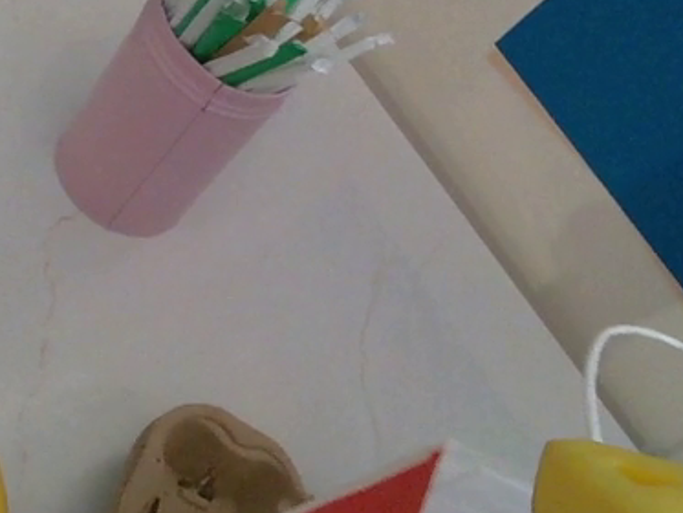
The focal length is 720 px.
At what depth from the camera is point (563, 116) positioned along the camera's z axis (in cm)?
76.9

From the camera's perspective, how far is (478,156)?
0.830m

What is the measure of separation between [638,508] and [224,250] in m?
0.488

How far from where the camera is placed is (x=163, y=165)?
17.31 inches

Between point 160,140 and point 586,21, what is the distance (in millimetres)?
495

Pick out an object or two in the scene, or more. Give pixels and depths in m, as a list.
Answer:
- brown pulp tray (204,475): 0.412 m

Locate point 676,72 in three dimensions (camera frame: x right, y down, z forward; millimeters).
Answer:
(313, -174, 703)

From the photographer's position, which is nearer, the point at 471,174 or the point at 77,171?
the point at 77,171

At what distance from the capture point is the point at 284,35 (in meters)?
0.355

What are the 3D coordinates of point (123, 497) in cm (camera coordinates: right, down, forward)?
(-10.4, 11.5, 34.1)

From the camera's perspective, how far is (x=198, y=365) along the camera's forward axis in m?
0.481

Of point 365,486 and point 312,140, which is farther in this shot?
point 312,140

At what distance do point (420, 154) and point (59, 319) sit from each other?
52.2 centimetres

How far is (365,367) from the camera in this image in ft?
1.920

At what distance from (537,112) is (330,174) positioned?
0.247 metres

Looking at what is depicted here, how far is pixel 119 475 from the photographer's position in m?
0.407

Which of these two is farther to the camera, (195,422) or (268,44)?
(195,422)

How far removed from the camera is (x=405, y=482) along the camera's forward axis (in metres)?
0.198
